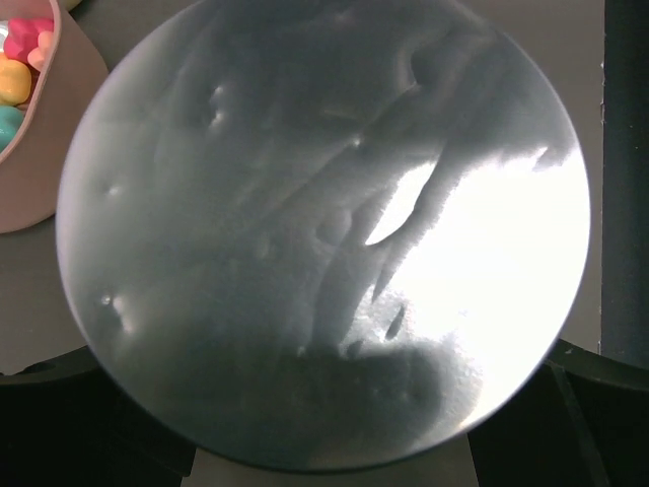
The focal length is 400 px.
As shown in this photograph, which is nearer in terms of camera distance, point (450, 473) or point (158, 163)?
point (158, 163)

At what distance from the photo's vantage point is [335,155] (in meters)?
0.063

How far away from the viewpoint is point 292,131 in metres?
0.064

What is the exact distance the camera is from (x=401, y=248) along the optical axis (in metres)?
0.060

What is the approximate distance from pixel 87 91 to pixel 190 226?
138 mm

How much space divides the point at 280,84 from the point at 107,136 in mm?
30

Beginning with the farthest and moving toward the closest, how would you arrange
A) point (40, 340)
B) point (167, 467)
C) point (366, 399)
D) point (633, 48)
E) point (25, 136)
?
point (633, 48) > point (40, 340) > point (25, 136) > point (167, 467) > point (366, 399)

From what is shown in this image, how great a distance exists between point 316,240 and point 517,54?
0.153 feet

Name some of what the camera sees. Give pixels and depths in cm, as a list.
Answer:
- shiny round disc [325, 233]: 6.0 cm
- tray [46, 193]: 15.2 cm

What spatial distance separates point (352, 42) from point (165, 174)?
3.8cm

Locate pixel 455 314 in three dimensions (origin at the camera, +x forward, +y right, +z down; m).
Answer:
(0.059, 0.019, 0.010)

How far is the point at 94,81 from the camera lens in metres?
0.164

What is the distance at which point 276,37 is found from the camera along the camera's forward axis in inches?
2.68

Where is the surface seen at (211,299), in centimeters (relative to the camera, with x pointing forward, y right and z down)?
(5.9, -1.8, 0.8)

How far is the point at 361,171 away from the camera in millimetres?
62

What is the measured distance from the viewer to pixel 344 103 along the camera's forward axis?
6.5cm

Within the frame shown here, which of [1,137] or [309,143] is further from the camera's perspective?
[1,137]

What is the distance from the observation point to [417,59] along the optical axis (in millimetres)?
66
